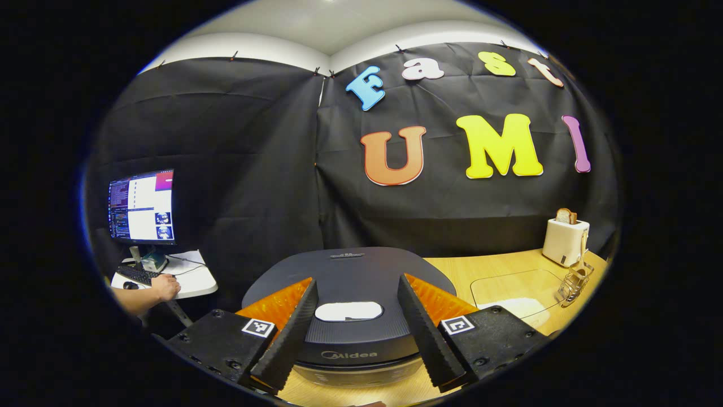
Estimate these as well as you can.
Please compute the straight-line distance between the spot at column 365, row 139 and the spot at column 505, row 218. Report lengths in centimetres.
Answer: Roughly 73.4 centimetres.
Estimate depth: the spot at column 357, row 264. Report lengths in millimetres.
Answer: Roughly 221 millimetres from the viewpoint.
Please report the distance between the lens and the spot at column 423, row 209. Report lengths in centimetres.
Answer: It's 66.6 centimetres away.
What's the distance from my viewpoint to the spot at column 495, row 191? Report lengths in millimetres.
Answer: Close to 516 millimetres.
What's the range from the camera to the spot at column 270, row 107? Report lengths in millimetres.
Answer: It's about 754 millimetres away.
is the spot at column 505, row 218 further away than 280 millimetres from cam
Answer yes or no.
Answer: yes
